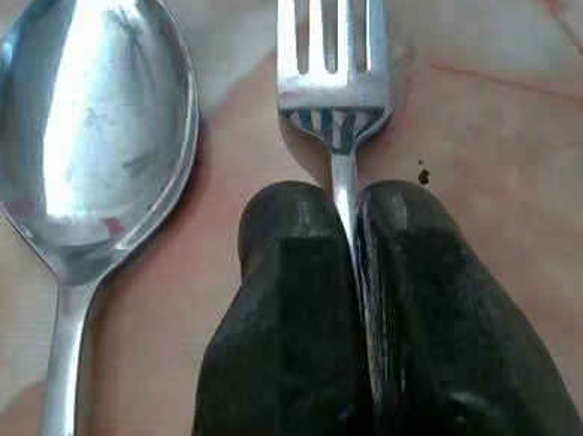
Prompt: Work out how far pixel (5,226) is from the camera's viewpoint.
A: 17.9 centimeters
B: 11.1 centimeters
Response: B

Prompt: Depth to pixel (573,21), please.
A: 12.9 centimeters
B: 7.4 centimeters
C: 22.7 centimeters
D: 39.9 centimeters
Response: A

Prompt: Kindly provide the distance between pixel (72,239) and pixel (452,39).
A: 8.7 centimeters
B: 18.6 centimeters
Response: A

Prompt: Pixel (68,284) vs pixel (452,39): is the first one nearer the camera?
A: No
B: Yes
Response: B

